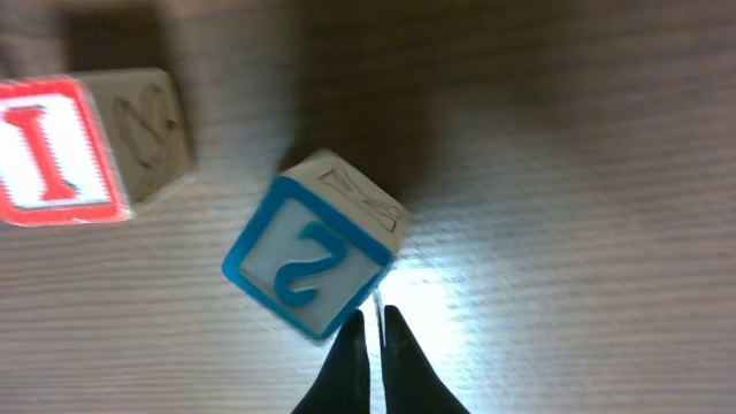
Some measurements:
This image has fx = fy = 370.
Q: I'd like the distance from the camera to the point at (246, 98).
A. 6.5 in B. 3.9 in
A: B
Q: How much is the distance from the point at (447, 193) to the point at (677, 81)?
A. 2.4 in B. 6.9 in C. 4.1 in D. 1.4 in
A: A
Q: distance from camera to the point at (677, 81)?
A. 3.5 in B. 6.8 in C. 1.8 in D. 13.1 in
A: A
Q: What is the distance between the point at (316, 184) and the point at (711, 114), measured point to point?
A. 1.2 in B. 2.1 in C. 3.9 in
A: C
